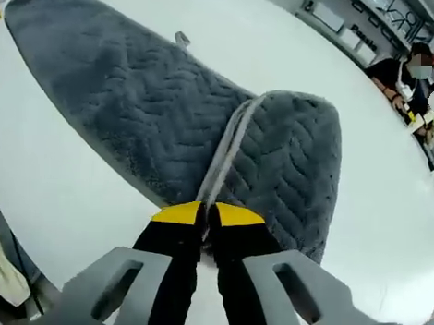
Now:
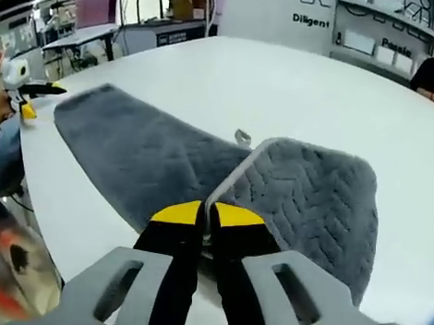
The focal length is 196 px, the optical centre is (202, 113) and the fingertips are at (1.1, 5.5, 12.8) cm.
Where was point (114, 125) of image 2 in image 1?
[62, 17]
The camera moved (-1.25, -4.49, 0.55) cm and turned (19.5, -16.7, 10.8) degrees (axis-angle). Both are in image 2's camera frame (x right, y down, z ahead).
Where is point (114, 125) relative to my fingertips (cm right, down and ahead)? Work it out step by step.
Same point in image 1: (62, 17)
Lens distortion: too large to triangulate
Depth ≈ 32.2 cm
Right of the camera ≈ -15.7 cm
Down from the camera ≈ 2.1 cm
Offset = (right, down, depth) - fingertips = (-15.7, 2.1, 32.2) - (1.1, 5.5, 12.8) = (-16.8, -3.4, 19.4) cm
Between the fingers? no
